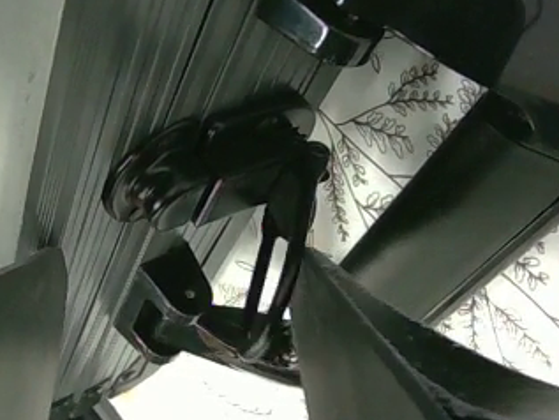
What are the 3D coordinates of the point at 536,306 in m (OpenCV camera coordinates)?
(0.056, 0.021, 0.160)

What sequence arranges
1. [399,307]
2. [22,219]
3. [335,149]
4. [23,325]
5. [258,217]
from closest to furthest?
[23,325]
[22,219]
[399,307]
[335,149]
[258,217]

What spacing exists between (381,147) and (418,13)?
0.223 feet

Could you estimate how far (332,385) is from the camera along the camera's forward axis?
0.11 metres

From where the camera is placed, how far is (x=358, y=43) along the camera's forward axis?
0.383ft

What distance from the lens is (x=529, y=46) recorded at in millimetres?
113

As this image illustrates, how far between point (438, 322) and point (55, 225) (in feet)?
0.29

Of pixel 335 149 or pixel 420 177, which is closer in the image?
pixel 420 177

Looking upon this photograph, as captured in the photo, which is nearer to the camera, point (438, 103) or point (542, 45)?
point (542, 45)

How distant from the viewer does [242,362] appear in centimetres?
19.8

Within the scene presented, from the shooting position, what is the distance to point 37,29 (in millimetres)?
95

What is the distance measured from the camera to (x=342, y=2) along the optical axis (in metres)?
0.11

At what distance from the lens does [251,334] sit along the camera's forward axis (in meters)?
0.19

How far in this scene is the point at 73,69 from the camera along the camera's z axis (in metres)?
0.10

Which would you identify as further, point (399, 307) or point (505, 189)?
point (399, 307)

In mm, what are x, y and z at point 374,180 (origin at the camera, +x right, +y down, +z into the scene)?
(24, -8, 183)

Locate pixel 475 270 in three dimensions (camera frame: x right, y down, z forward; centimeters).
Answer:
(4.0, 1.2, 14.9)

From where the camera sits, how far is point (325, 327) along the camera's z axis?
0.12 metres

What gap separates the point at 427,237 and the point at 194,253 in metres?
0.08

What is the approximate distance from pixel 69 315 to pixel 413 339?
11.4cm

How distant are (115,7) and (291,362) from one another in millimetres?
121

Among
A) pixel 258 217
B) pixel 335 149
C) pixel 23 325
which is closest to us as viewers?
pixel 23 325

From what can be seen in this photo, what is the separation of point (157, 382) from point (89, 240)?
17.7 centimetres
